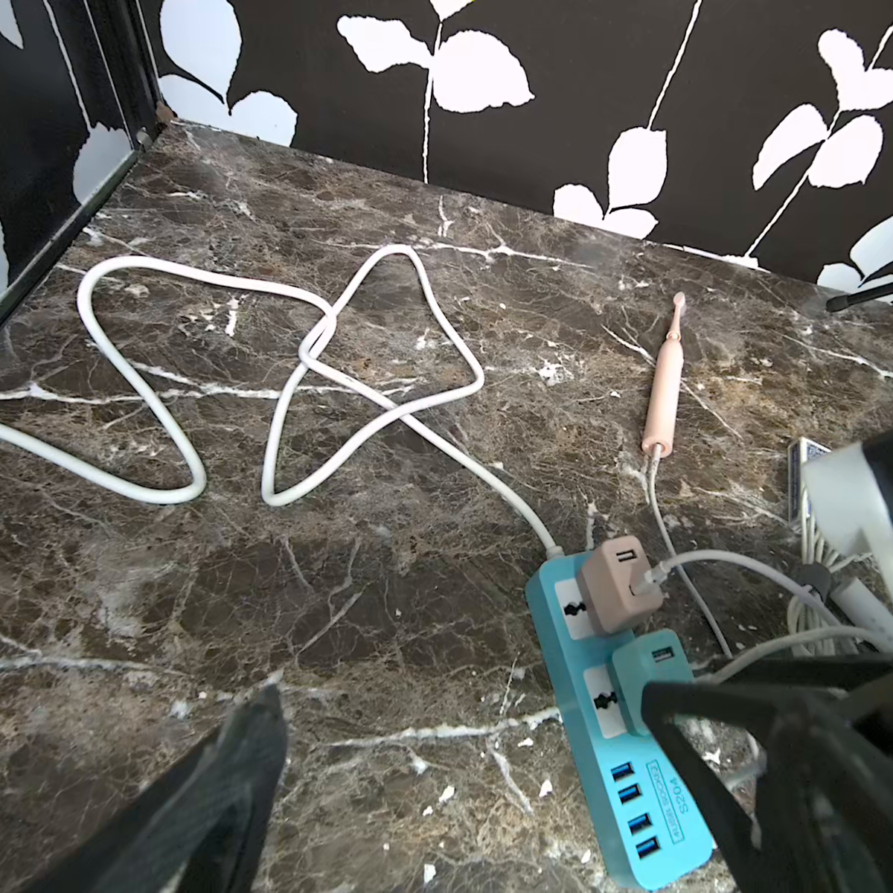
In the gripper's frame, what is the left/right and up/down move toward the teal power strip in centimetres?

5.7 cm right and 18.1 cm down.

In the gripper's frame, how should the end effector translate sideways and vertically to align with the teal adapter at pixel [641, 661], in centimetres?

6.2 cm right and 12.3 cm down.

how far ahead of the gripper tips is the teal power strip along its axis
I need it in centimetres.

9.4 cm.

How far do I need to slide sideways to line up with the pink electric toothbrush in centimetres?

13.2 cm right.

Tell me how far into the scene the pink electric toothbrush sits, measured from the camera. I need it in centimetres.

45.8 cm.

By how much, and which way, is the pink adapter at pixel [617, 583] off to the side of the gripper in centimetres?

5.4 cm right.

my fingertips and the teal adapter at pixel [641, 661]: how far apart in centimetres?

17.9 cm.

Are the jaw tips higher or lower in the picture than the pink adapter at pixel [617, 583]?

Lower.

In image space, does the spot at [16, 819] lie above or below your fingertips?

Below.

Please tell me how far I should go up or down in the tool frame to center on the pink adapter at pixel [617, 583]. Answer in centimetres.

10.3 cm down.

